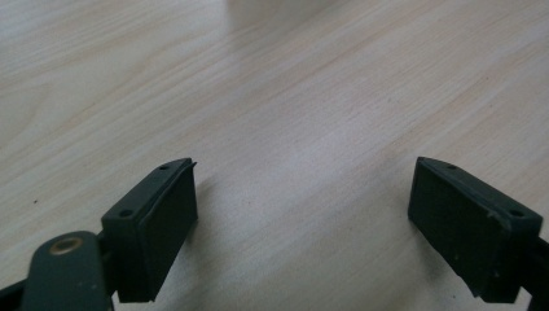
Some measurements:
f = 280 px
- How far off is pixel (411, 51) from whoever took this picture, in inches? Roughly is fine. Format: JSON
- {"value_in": 5}
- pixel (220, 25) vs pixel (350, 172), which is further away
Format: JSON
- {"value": "pixel (220, 25)"}
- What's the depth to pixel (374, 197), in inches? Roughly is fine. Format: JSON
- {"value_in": 4}
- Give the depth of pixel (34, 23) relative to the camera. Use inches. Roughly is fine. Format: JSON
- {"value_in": 6}
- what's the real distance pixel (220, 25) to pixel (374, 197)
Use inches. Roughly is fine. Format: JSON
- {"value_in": 4}
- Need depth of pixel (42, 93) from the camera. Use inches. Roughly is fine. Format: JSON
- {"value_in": 5}
